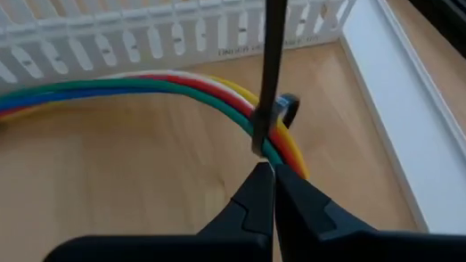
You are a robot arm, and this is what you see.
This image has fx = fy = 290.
<question>What's the horizontal offset of the long white strip seen at (457, 206) from the tool tip in this view in inches? Round it.</question>
<answer>Right by 4 inches.</answer>
<question>After a 3.1 inches push forward along its pointing axis, is the end effector still shy of the long white strip seen at (457, 206)?</question>
<answer>No.</answer>
